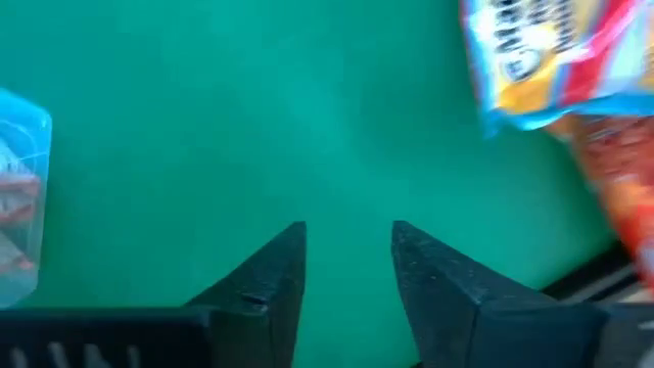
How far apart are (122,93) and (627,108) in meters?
0.33

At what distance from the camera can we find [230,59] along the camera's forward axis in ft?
0.78

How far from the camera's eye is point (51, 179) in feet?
1.03

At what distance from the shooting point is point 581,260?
0.708ft

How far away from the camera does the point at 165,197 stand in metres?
0.29

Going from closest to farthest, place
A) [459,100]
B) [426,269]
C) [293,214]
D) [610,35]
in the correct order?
[426,269] → [610,35] → [459,100] → [293,214]

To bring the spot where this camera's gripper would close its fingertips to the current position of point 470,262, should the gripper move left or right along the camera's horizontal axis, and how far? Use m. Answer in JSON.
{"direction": "right", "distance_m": 0.023}

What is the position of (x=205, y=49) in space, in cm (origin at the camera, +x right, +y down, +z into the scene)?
(-8.6, -9.9, 24.0)

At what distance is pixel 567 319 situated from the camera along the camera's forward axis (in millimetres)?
40

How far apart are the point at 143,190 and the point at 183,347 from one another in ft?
0.97

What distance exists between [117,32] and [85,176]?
134 millimetres

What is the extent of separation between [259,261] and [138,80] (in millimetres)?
250

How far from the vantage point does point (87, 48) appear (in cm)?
26.5

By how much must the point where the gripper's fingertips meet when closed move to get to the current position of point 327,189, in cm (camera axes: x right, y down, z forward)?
(-0.8, -1.5, 13.8)

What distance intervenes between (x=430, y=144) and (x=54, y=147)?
12.99 inches

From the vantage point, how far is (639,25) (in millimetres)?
142

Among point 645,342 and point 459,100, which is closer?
point 645,342

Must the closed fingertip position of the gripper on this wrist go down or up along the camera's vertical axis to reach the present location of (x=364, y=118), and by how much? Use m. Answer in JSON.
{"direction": "up", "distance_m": 0.064}

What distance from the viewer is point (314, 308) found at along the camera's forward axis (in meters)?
0.28

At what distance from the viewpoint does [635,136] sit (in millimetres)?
162

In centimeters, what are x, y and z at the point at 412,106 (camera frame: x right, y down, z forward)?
(5.8, -5.1, 21.6)

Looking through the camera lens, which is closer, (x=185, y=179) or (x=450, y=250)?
(x=450, y=250)

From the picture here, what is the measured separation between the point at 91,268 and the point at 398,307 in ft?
1.00

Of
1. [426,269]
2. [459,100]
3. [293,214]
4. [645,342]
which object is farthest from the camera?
[293,214]

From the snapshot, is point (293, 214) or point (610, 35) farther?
point (293, 214)

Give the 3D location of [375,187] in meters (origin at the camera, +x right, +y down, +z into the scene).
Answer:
(0.037, 0.002, 0.237)

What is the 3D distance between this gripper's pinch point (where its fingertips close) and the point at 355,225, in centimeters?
14.1
